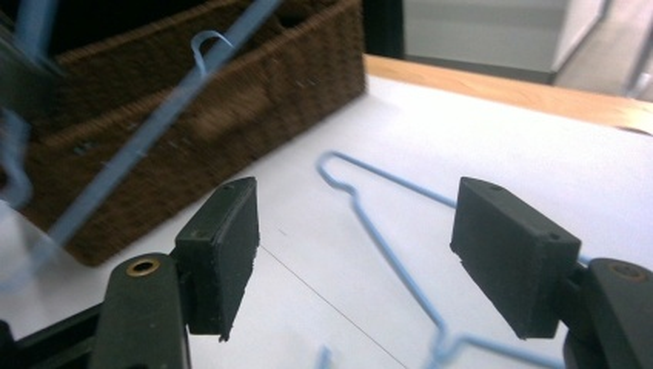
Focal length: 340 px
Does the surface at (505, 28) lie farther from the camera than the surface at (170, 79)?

Yes

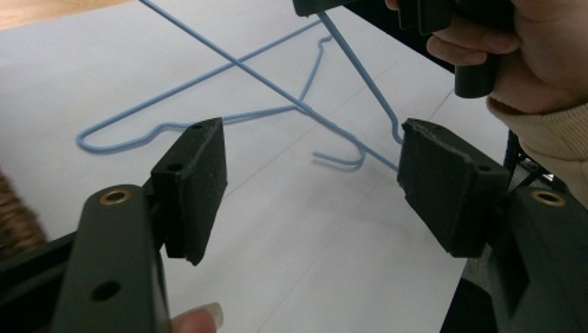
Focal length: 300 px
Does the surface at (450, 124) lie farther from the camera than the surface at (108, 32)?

Yes

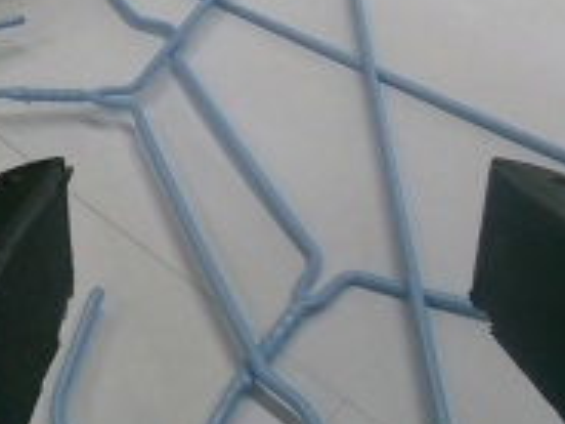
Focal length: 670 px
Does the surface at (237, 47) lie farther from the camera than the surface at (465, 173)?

Yes

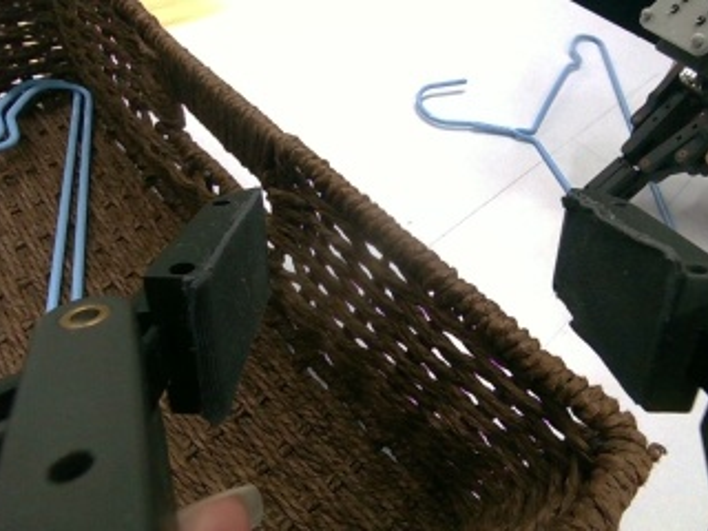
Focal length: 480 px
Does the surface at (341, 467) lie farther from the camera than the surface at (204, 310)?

Yes

